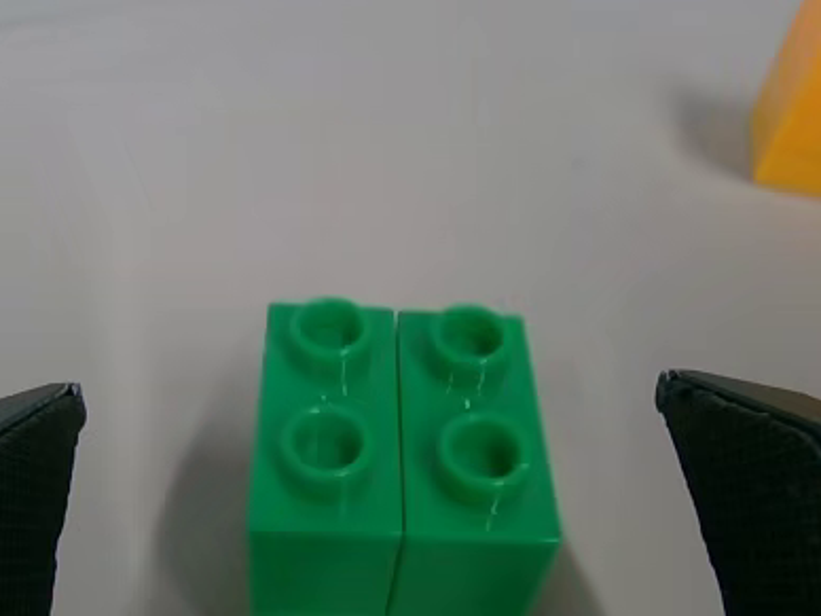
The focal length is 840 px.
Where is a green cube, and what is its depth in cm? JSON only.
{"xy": [326, 498], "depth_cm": 8.9}
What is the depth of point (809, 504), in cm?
7.1
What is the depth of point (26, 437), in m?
0.083
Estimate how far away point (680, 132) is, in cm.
19.3
